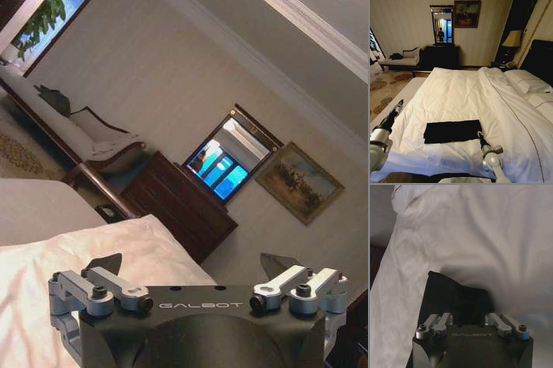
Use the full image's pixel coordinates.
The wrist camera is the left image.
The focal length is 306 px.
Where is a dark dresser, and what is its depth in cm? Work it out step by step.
Location: (178, 204)
Edges: (138, 172), (220, 244)
Span in the image = sqrt((220 - 138)^2 + (244 - 172)^2) = 109 px
True span ≈ 113.3 cm
Distance = focal length * true span / span in the image = 306 * 113.3 / 109 = 318.1 cm
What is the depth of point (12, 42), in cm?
477.7
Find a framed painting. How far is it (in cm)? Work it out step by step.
Location: (299, 183)
Edges: (269, 156), (325, 206)
Span in the image = sqrt((325 - 269)^2 + (206 - 156)^2) = 75 px
True span ≈ 85.6 cm
Distance = focal length * true span / span in the image = 306 * 85.6 / 75 = 349.2 cm
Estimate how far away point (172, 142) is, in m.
3.697
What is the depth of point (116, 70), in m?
3.800
